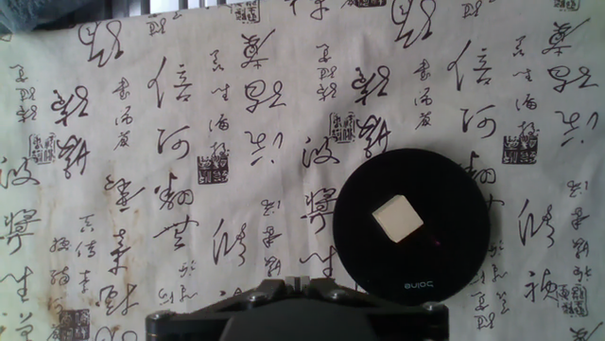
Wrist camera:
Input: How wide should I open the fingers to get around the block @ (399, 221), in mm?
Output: 32 mm wide.
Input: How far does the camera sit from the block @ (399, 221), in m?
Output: 0.381 m from the camera.
